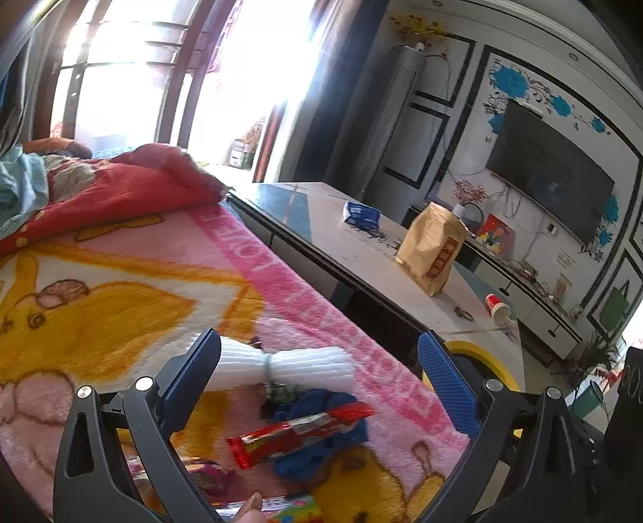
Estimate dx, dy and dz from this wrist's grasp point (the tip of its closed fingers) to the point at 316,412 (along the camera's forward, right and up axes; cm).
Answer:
(3.9, -0.3, -8.1)

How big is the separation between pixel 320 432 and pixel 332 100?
6.452 feet

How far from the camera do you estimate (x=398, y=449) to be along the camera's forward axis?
176 mm

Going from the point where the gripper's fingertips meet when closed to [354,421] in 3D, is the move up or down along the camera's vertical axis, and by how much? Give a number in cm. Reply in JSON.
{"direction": "down", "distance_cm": 7.6}

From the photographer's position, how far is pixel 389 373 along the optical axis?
0.257 metres

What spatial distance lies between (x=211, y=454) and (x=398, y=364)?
0.744ft

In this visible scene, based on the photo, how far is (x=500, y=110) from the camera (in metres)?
1.441

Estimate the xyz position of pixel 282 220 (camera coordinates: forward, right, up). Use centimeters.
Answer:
(83.0, -13.1, 15.1)

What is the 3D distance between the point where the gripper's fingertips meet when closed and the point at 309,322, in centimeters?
16.1

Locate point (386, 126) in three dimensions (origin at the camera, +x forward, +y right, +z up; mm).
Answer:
(1856, 572, 1202)

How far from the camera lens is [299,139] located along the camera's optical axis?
5.376 ft

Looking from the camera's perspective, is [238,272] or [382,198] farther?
[382,198]

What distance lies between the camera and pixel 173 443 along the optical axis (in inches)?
4.82

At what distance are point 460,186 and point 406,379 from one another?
2134 mm

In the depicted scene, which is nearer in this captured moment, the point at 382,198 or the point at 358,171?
the point at 358,171

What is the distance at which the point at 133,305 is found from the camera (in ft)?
0.670

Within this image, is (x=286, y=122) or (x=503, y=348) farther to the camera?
(x=286, y=122)

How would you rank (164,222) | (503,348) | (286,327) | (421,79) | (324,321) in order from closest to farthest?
(286,327) < (324,321) < (164,222) < (503,348) < (421,79)

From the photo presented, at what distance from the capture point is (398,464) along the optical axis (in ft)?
0.531

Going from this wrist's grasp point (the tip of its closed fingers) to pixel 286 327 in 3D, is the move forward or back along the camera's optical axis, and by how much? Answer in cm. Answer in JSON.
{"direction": "forward", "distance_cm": 13.8}

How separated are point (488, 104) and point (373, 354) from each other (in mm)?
2456

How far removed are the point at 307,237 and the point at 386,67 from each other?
1942 mm

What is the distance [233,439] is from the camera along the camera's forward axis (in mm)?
135

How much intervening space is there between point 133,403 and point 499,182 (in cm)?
239.1

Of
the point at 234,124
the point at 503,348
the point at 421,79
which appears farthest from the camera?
the point at 234,124

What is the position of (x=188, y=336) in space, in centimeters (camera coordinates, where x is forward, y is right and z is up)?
(20.9, -12.9, -7.0)

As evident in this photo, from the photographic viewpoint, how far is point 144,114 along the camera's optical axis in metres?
0.955
